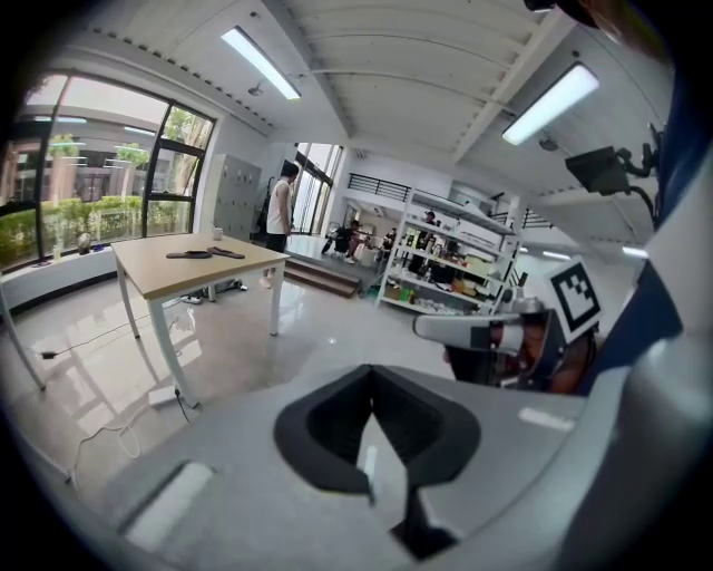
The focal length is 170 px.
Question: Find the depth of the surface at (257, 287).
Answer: about 2.09 meters

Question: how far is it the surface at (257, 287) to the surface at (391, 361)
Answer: about 1.93 meters

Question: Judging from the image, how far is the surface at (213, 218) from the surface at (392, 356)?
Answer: about 3.21 meters

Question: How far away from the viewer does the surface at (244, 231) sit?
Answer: about 2.77 meters

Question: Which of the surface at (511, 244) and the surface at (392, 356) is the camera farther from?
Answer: the surface at (511, 244)

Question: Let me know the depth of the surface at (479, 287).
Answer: about 2.32 meters

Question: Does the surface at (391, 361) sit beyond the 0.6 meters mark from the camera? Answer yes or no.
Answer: yes

